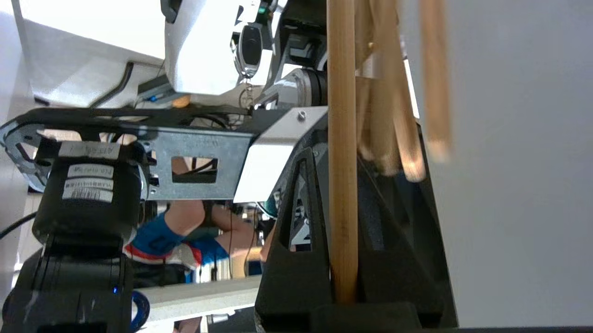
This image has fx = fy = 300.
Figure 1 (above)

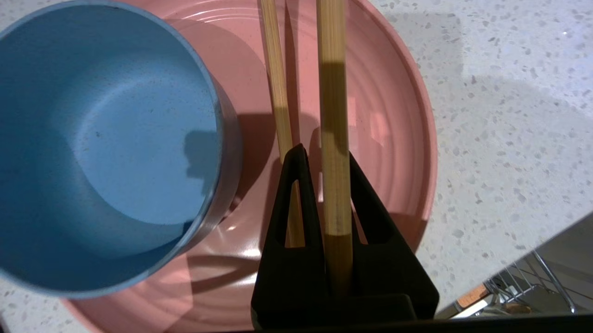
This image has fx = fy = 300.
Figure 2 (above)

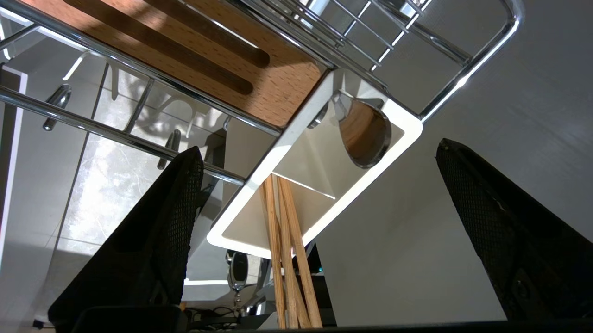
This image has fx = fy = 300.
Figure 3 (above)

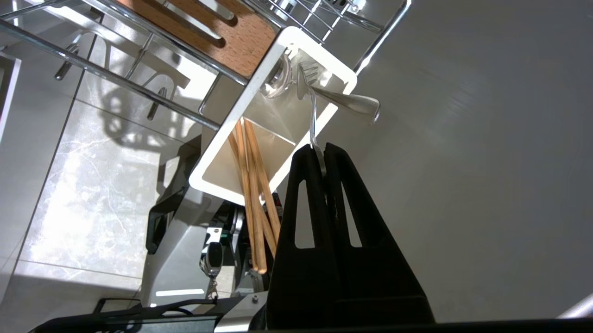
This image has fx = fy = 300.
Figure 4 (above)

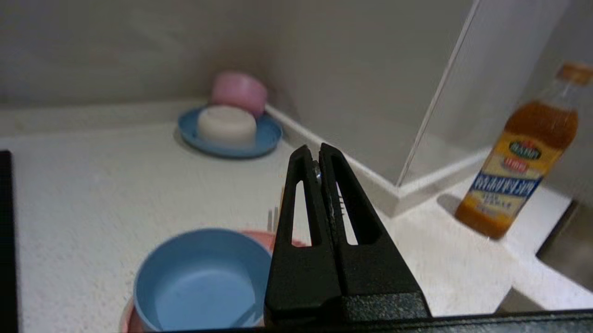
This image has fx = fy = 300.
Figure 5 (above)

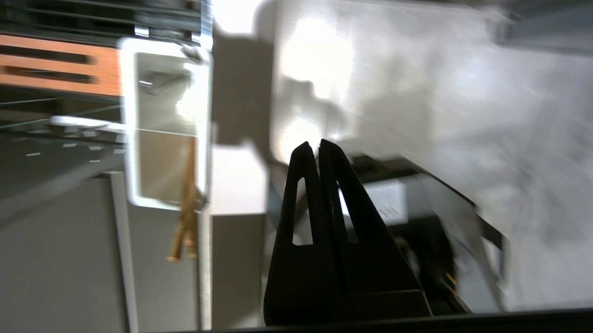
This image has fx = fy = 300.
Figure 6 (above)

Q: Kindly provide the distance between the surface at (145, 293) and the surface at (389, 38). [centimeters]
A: From the surface at (145, 293) to the surface at (389, 38) it is 83.1 cm.
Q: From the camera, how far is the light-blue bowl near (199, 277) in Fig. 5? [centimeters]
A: The camera's distance to the light-blue bowl near (199, 277) in Fig. 5 comes out to 28.6 cm.
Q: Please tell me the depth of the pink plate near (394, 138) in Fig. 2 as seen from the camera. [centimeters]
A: In camera coordinates, the pink plate near (394, 138) in Fig. 2 has a depth of 14.4 cm.
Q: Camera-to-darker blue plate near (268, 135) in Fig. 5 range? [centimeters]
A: From where the picture was taken, the darker blue plate near (268, 135) in Fig. 5 is about 61.4 cm away.
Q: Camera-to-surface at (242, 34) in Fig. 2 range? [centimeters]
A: Measured from the camera, the surface at (242, 34) in Fig. 2 is 16.6 cm away.
